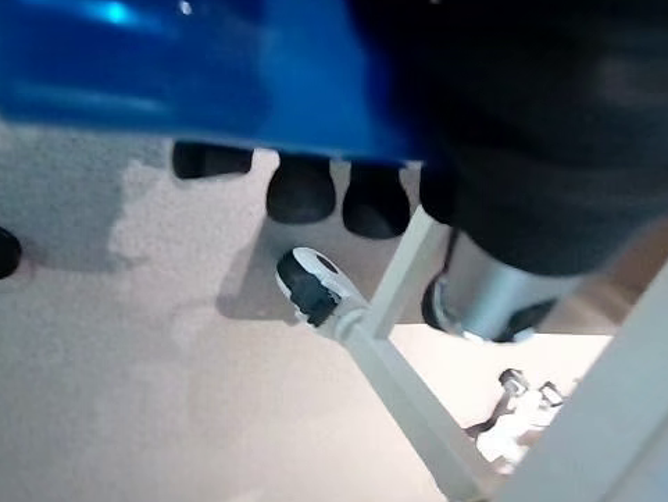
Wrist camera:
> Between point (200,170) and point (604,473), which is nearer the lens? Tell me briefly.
Point (200,170), it seems.
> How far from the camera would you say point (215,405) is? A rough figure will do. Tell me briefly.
Approximately 69 cm.
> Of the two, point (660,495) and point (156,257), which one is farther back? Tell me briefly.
Point (156,257) is the more distant one.
